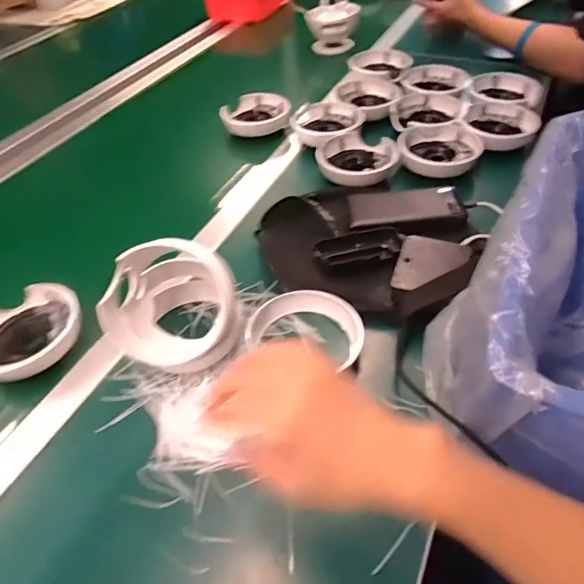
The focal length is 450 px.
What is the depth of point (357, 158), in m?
0.679
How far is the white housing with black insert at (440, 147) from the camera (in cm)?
69.7
